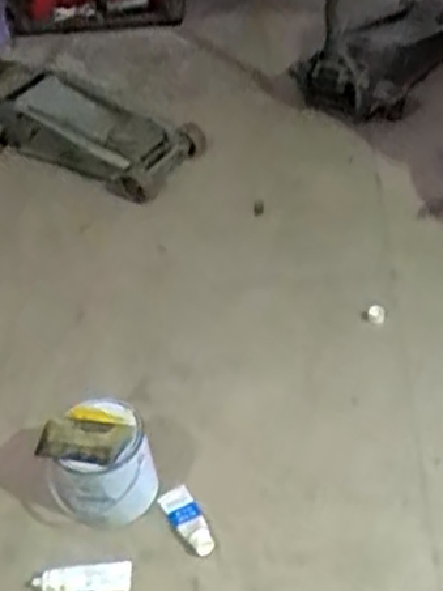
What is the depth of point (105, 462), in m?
1.347
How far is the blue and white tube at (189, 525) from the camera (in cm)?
148.5
